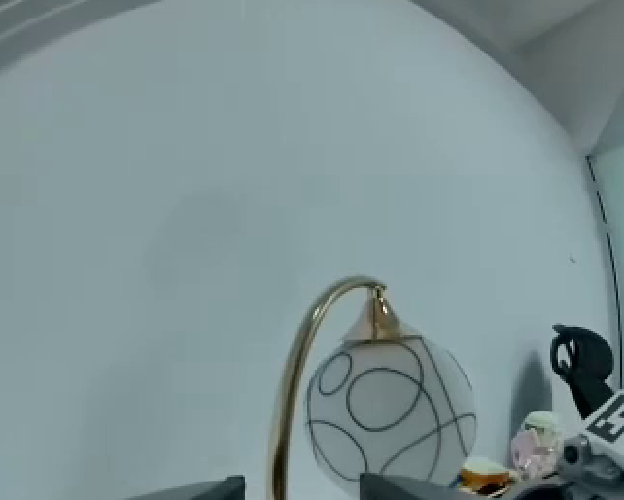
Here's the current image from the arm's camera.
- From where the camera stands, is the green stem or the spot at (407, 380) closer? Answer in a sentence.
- I don't see any green stem in this image.
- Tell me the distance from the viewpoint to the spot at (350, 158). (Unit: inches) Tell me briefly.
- 27.2 in.
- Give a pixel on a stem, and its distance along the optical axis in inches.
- (278, 477), 4.1 in
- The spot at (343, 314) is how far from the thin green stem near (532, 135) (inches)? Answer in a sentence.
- I don't see any thin green stem in this image.
